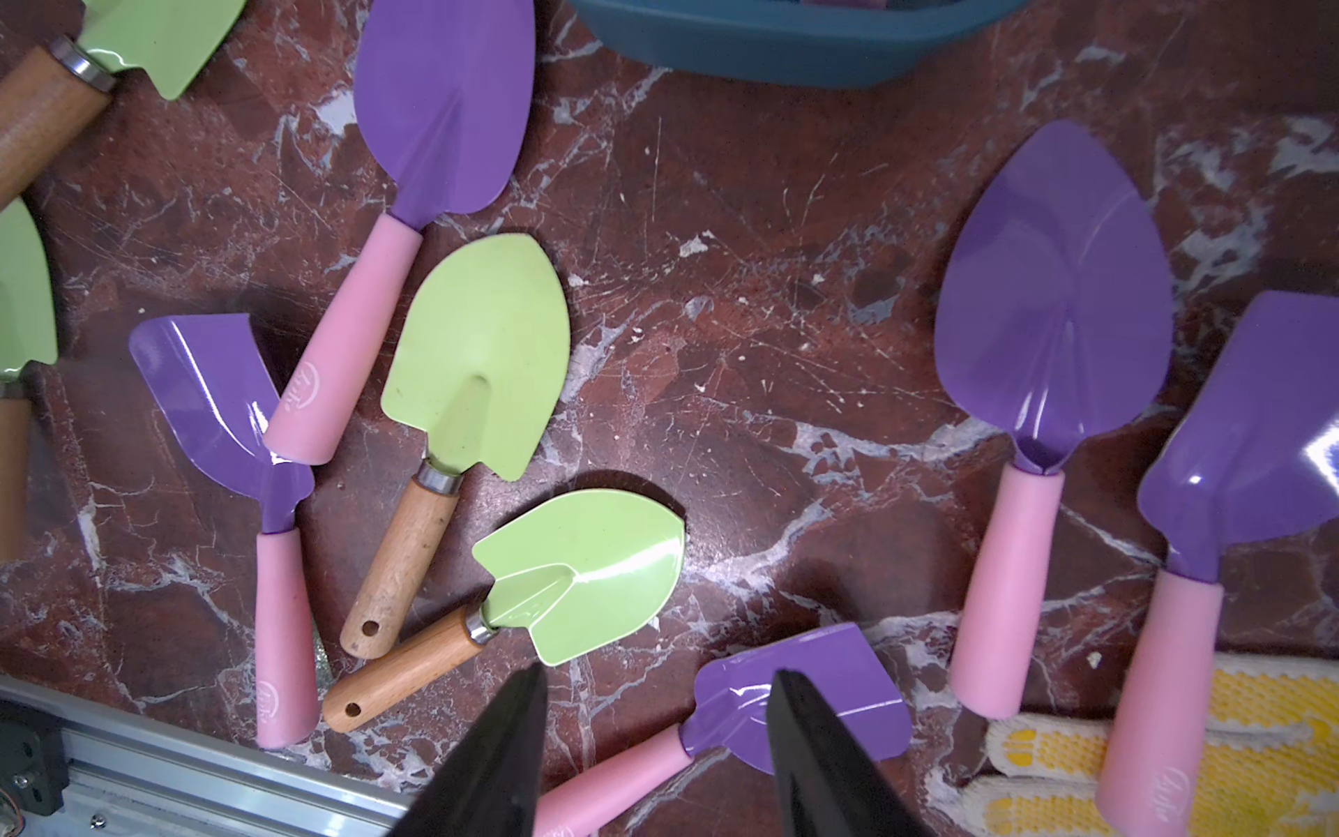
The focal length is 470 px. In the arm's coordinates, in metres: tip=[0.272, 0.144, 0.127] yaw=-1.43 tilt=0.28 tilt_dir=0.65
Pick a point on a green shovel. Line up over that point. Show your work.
Green shovel: at (164, 36)
Going straight down, the gripper lands at: (695, 478)
Offset right in the image: about -0.223 m
Offset up in the image: about 0.172 m
Image right, in the arm's axes = (cos(yaw), sin(yaw)) = (cos(-1.43), sin(-1.43)) = (0.140, -0.990)
Image up, in the arm's axes = (-sin(yaw), cos(yaw)) = (0.990, 0.140)
Move = offset right * image right + offset up * image up = -0.223 * (0.140, -0.990) + 0.172 * (0.990, 0.140) = (0.139, 0.245) m
Target = tip + move = (0.272, 0.144) + (0.139, 0.245) = (0.411, 0.389) m
Length of the move = sqrt(0.139^2 + 0.245^2) = 0.282 m
Lined up before the move (within 0.02 m)? 0.282 >= 0.02, so no
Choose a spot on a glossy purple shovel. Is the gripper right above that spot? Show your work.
Glossy purple shovel: at (197, 356)
Going straight down, the gripper lands at: (695, 478)
Offset right in the image: about -0.220 m
Offset up in the image: about 0.050 m
Image right, in the arm's axes = (cos(yaw), sin(yaw)) = (cos(-1.43), sin(-1.43)) = (0.140, -0.990)
Image up, in the arm's axes = (-sin(yaw), cos(yaw)) = (0.990, 0.140)
Move = offset right * image right + offset up * image up = -0.220 * (0.140, -0.990) + 0.050 * (0.990, 0.140) = (0.019, 0.225) m
Target = tip + move = (0.272, 0.144) + (0.019, 0.225) = (0.291, 0.369) m
Length of the move = sqrt(0.019^2 + 0.225^2) = 0.226 m
Lined up (within 0.02 m)? 0.226 >= 0.02, so no
